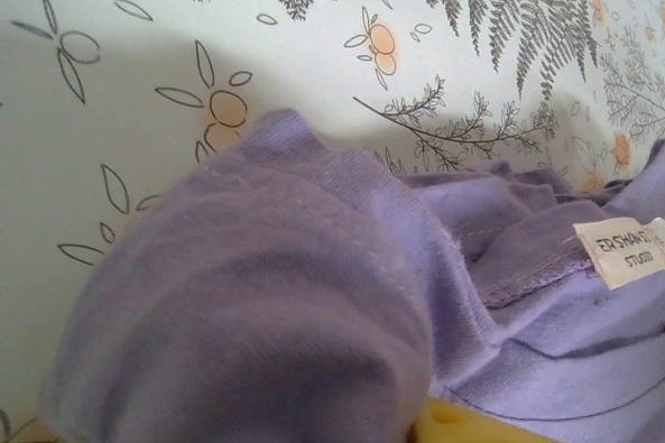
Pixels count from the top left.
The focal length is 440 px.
To get the tool pointing straight at the purple cloth located at column 258, row 344, which way do I go and by how much? Report lengths in centimeters. Tell me briefly.
=> Shift it 1.7 centimetres to the left and 3.2 centimetres up.
